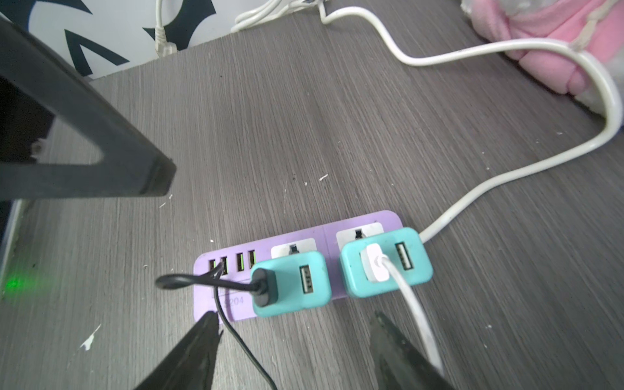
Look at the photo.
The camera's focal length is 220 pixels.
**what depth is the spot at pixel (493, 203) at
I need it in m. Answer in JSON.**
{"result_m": 0.180}

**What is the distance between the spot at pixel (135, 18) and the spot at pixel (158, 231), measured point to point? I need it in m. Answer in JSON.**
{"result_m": 0.311}

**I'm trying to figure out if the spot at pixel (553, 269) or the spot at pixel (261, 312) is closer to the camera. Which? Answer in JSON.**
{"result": "spot at pixel (261, 312)"}

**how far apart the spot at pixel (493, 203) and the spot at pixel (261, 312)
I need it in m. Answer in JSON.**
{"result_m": 0.199}

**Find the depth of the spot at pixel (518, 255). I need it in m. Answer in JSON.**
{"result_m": 0.165}

